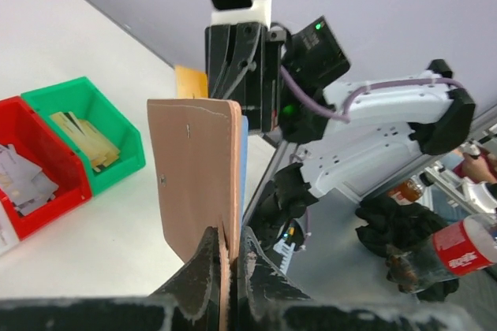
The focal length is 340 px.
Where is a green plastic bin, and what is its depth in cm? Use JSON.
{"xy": [72, 96], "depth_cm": 58.4}
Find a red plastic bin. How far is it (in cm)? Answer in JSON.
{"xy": [5, 122], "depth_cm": 50.9}
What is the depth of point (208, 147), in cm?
12.6
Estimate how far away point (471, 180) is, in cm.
143.1
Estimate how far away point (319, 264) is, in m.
0.750
